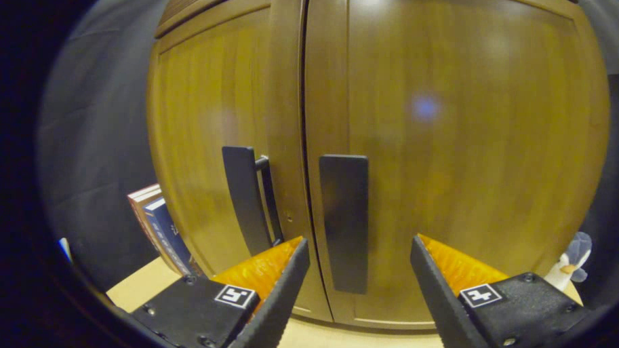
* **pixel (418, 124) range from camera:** 0.126 m
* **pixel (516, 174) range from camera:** 0.106 m
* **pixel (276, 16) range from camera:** 0.135 m
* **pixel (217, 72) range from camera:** 0.179 m
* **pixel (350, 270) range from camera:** 0.176 m
